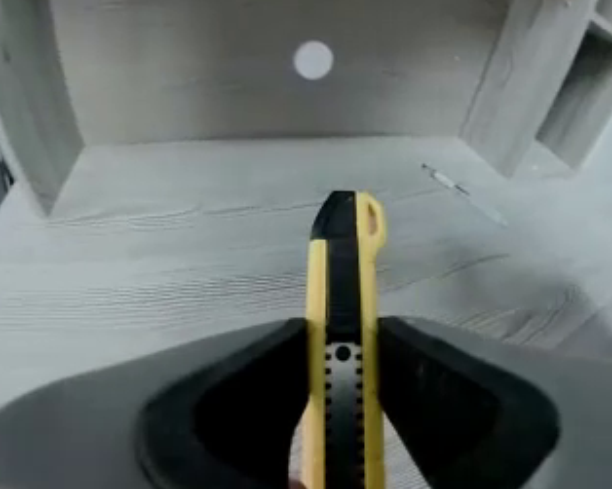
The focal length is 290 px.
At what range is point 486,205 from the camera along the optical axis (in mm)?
355

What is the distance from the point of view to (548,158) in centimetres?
48.7

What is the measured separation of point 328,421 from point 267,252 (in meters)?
0.189

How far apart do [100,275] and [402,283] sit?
10.47 inches

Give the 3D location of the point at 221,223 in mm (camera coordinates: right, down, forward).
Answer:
(-84, -20, 288)

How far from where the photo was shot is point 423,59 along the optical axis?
0.342 m

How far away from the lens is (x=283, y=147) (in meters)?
0.381

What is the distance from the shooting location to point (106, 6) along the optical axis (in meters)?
0.216

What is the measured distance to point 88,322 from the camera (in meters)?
0.210

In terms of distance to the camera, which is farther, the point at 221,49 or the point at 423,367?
the point at 221,49

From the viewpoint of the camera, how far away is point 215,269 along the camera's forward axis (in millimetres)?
255

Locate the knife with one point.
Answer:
(345, 271)

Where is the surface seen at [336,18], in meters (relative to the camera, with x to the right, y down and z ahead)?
(0.030, -0.266, 0.281)

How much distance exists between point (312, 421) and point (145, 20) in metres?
0.370

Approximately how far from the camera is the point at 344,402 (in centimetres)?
9.9

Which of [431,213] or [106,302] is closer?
[106,302]

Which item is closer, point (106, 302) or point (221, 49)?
point (106, 302)

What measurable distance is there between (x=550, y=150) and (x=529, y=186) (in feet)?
0.736
